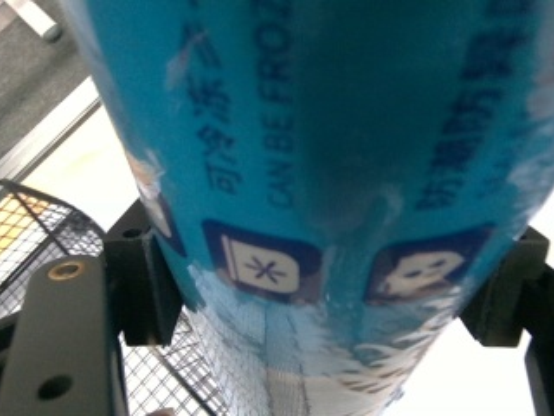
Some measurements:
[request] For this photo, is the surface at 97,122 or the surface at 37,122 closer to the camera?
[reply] surface at 97,122
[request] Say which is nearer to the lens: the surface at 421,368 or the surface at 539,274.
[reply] surface at 539,274
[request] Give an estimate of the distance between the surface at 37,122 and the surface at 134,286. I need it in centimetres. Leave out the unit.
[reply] 131.8
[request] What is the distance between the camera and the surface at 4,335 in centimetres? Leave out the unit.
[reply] 6.9
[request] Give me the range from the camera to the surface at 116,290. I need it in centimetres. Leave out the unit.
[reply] 7.9
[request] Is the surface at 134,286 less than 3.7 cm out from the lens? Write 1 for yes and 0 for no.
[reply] 0
